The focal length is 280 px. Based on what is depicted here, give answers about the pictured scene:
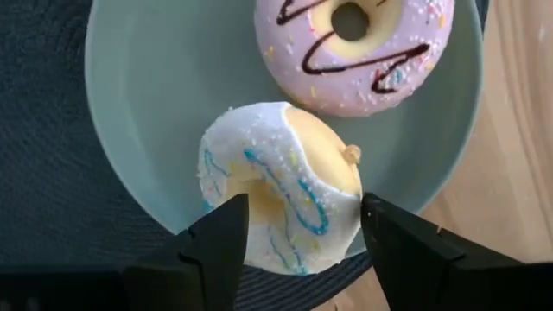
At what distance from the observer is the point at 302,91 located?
11.8 centimetres

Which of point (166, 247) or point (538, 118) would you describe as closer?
point (166, 247)

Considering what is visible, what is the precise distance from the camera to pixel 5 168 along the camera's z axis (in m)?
0.165

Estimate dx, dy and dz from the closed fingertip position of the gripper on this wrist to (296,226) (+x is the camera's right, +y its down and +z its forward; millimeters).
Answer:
(-4, 9, 1)

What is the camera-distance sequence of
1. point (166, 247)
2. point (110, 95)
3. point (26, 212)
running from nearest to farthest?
point (166, 247)
point (110, 95)
point (26, 212)

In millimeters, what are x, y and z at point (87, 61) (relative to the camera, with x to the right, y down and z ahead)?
(-97, -47, 139)

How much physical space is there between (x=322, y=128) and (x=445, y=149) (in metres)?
0.081

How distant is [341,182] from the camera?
0.103m

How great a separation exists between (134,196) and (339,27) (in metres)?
0.136

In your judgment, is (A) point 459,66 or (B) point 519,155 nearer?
(A) point 459,66

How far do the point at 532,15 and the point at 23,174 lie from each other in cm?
29.4

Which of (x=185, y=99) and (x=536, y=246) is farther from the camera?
(x=536, y=246)

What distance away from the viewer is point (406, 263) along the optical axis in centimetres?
7.3

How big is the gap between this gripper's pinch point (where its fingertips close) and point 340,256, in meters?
0.026

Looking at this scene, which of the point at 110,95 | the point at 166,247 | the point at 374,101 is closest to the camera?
the point at 166,247

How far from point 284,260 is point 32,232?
0.171 m

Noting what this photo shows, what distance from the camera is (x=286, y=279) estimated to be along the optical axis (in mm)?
180

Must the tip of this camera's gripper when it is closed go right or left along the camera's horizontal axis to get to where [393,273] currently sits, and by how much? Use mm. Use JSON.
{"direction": "right", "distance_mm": 22}

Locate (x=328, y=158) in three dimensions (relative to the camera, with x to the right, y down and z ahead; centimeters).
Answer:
(1.7, 0.1, 10.3)

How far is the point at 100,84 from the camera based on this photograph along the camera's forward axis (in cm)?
14.2

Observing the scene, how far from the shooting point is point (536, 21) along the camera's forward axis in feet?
0.462

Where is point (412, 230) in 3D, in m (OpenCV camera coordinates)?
(0.034, 0.019, 0.073)

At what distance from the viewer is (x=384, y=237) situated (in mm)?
85

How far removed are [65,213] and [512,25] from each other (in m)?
0.274

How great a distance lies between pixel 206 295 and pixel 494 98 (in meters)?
0.172

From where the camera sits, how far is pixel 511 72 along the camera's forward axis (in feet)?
0.484

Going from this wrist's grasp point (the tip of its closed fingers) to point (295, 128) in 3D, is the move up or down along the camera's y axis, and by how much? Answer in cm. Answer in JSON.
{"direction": "up", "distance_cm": 2.9}
